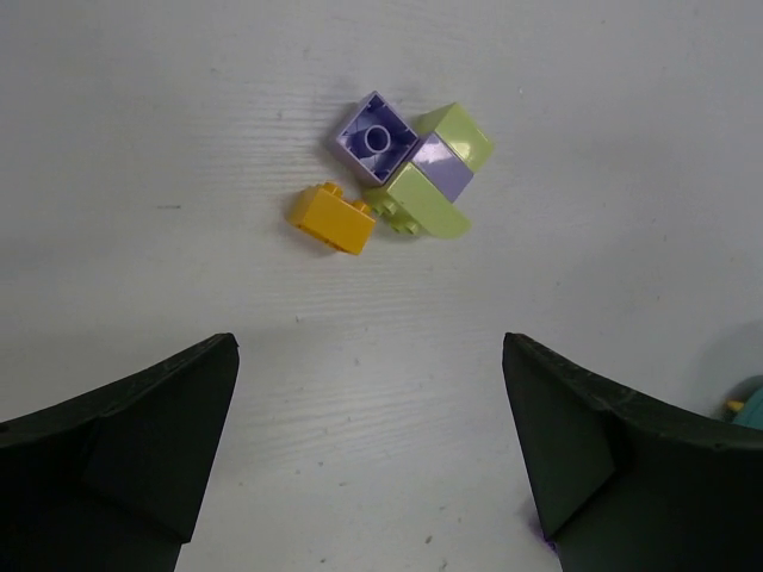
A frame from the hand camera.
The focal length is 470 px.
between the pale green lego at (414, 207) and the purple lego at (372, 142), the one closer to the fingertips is the pale green lego.
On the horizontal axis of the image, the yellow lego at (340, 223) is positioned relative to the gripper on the left.
